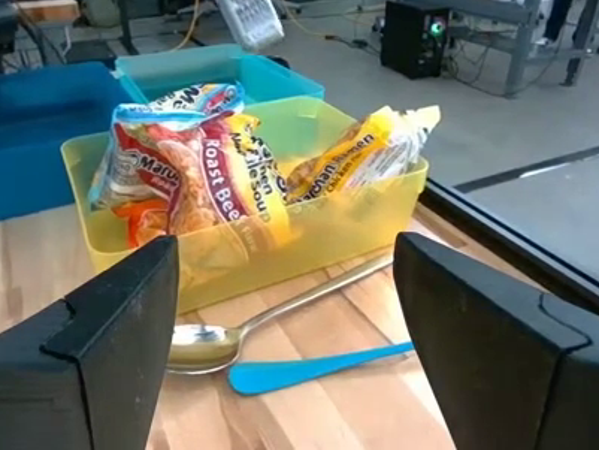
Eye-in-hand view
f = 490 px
How far do I need to slide sideways to line up with the yellow bin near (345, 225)?
Options: right by 6cm | left by 6cm
right by 6cm
Along the approach axis only, how far from the fingertips to the yellow bin?
Options: 15cm | 30cm | 22cm | 11cm
22cm
What lateral offset do the fingertips have to make up to be aligned with the yellow snack bag near (375, 153)?
Options: left by 7cm | right by 7cm
right by 7cm
